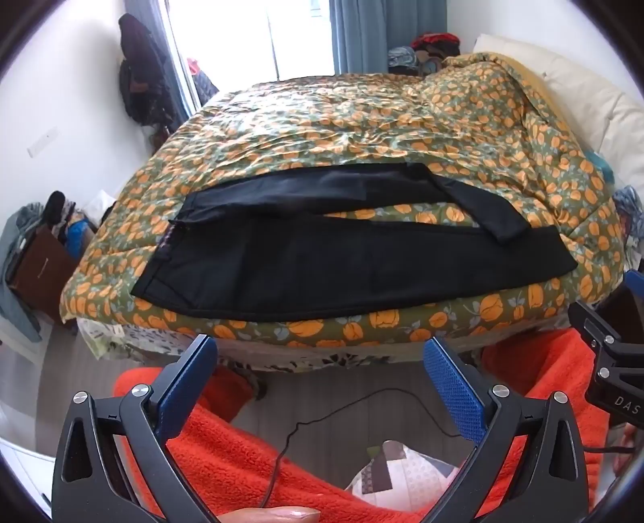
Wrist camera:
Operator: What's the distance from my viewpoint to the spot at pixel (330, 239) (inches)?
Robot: 16.9 inches
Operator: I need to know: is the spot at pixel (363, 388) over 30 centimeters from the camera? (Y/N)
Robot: Y
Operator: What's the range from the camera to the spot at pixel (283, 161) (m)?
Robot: 0.621 meters
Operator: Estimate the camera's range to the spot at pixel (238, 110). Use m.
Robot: 1.041 meters
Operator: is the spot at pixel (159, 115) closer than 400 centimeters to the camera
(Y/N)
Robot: Y
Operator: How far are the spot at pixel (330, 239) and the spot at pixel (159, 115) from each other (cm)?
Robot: 245.7 centimeters
